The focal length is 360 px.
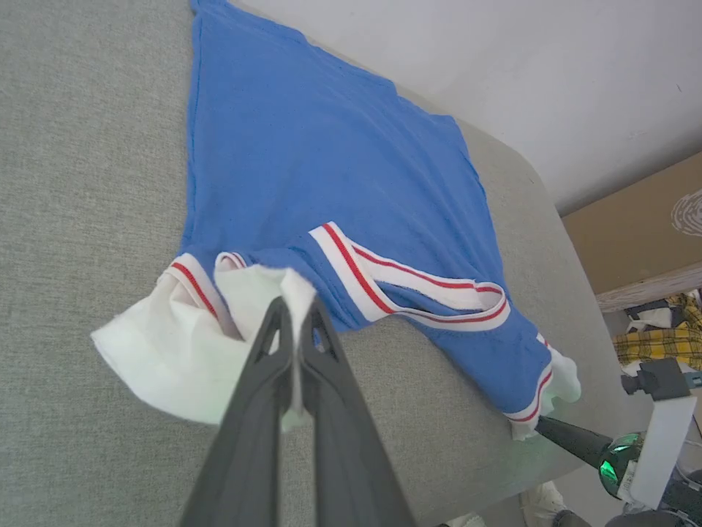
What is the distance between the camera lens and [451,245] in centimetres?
36.6

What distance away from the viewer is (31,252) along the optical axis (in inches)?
6.28

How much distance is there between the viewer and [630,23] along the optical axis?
0.642 meters

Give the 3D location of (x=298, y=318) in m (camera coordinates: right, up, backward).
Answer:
(-0.013, -0.014, -0.091)

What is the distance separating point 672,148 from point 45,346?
4.433 feet

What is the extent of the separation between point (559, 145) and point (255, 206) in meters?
0.913

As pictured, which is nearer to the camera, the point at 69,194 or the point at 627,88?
the point at 69,194

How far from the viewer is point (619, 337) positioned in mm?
1257

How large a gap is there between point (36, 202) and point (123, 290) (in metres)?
0.063

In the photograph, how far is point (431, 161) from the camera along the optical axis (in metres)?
0.411

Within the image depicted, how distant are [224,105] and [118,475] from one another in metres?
0.252

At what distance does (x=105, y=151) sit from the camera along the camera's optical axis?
0.199 m

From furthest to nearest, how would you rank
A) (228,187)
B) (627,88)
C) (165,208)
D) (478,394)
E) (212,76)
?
(627,88)
(478,394)
(212,76)
(228,187)
(165,208)

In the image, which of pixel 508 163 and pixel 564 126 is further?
pixel 564 126

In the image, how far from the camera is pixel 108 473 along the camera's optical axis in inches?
6.09

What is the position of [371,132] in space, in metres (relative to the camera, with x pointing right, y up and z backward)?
(0.020, 0.130, -0.366)

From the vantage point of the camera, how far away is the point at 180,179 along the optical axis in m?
0.222
